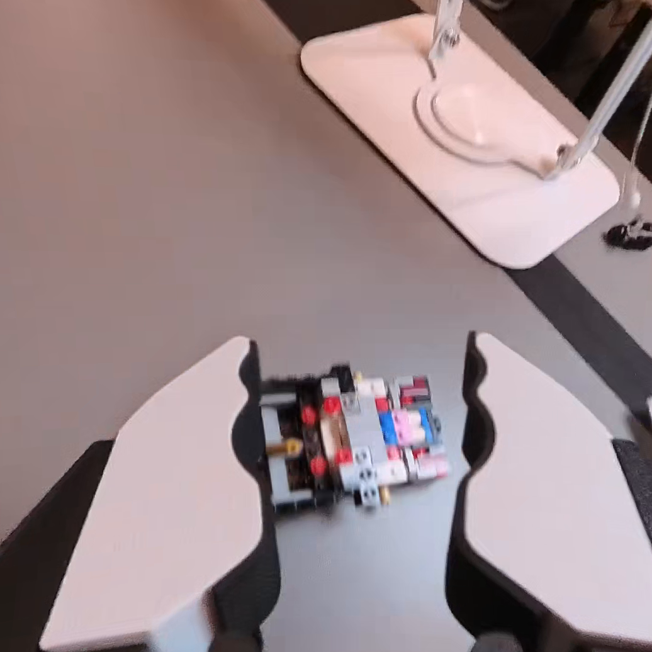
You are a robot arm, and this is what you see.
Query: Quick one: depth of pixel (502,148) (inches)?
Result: 14.6 in
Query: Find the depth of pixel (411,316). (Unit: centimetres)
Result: 28.4 cm
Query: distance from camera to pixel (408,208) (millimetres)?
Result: 329 mm
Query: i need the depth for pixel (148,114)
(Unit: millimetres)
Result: 320 mm
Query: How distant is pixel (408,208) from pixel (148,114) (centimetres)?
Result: 16.4 cm
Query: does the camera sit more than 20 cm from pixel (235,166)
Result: Yes
